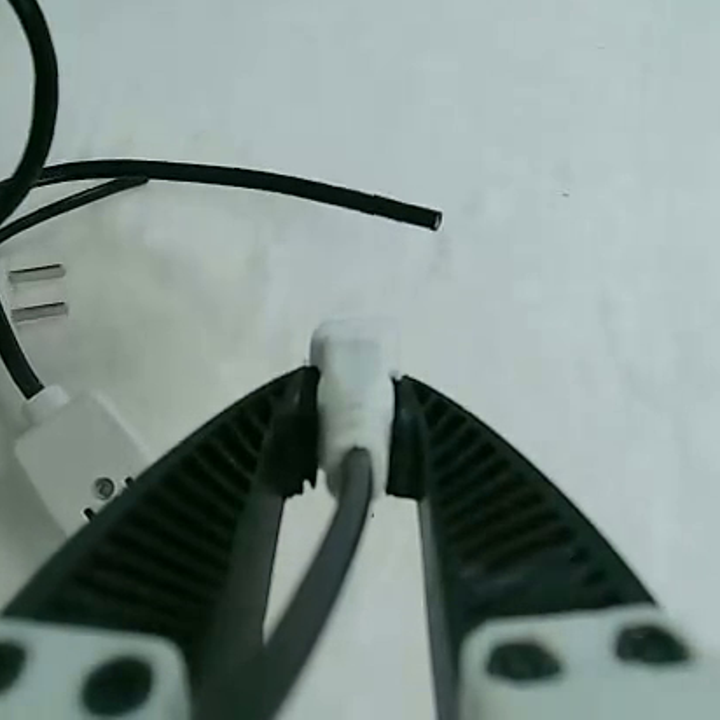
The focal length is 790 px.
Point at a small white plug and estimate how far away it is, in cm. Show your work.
Location: (353, 415)
Edges: (318, 411), (394, 404)
Size in pixels = sqrt((394 - 318)^2 + (411 - 404)^2) = 76 px
Actual size ≈ 1.2 cm
Depth = focal length * actual size / size in pixels = 790 * 1.2 / 76 = 12.5 cm
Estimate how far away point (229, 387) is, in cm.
23.6
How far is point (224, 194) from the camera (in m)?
0.259
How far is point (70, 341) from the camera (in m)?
0.238
